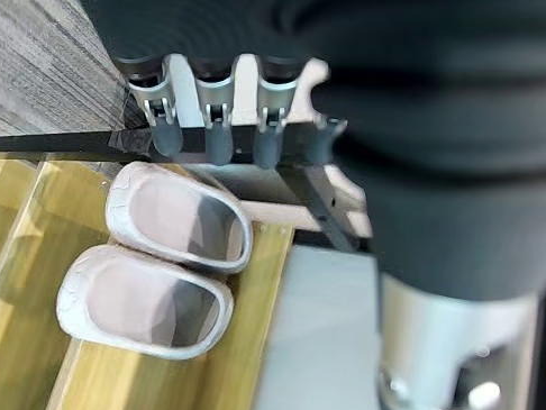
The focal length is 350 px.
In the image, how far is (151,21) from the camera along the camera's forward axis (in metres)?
0.070

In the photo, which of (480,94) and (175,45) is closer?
(480,94)

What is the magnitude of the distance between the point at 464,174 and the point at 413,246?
0.057 ft

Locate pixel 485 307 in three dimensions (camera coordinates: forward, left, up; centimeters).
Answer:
(6.6, -4.0, -1.9)

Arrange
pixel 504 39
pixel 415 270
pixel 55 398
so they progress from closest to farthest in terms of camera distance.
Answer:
pixel 504 39, pixel 415 270, pixel 55 398

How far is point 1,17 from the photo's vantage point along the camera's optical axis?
0.537 meters

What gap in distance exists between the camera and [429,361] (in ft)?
0.257

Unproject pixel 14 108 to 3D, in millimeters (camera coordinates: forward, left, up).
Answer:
(564, 416, 155)

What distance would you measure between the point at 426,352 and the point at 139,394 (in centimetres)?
33.2

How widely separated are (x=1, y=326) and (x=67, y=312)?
0.593 ft

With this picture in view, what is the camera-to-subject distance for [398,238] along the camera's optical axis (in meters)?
0.066

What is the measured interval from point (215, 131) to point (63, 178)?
0.310m

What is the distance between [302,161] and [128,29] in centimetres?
12.2

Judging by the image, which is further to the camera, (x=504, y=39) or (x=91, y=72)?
(x=91, y=72)

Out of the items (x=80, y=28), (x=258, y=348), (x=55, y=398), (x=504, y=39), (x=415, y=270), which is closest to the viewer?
(x=504, y=39)

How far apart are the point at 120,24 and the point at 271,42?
0.098 ft

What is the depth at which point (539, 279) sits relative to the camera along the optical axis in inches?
2.49

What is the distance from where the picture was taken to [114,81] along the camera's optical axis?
0.711 metres

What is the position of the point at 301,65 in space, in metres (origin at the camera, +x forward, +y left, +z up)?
(0.107, -0.009, 0.042)

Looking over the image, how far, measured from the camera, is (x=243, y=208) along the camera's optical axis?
0.360 metres

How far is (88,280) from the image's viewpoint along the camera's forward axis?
25.2 centimetres

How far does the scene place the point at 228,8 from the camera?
63 mm
